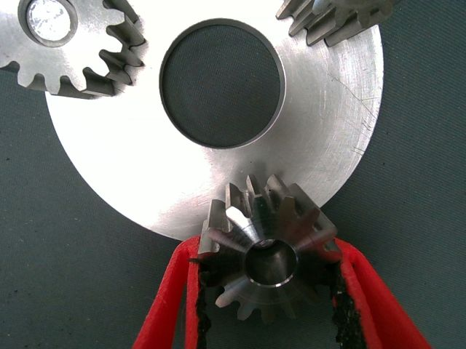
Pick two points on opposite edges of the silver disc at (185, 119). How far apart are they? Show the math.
Physical span ≈ 13.7 cm
Edge pixels: (52, 119), (376, 119)
Apparent span = 376 − 52 = 324 px
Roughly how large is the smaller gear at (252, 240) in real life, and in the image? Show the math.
Physical span ≈ 4.6 cm
Edge pixels: (215, 200), (308, 299)
Apparent span = √((308 − 215)² + (299 − 200)²) = 136 px
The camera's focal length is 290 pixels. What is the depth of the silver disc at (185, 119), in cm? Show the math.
Depth = focal length × physical span ÷ apparent span = 290 × 13.7 ÷ 324 = 12.3 cm
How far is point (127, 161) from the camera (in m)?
0.120
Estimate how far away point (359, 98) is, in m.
0.124
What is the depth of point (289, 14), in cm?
11.1
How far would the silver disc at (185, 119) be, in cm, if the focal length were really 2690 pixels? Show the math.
Depth = focal length × physical span ÷ apparent span = 2690 × 13.7 ÷ 324 = 113.7 cm
